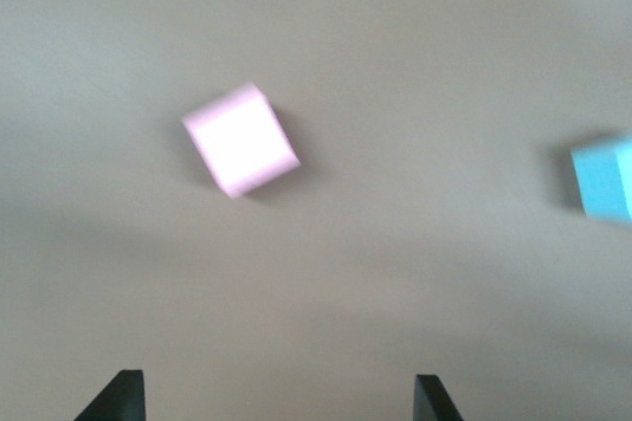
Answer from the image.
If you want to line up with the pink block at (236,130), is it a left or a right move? Left
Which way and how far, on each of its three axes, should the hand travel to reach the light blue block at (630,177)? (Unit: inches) Right: 10.2 in / up: 3.2 in / forward: 7.7 in
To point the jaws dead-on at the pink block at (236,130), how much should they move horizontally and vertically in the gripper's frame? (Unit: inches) Left: 1.7 in / up: 4.5 in
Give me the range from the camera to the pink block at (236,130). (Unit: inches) Roughly 13.3 in
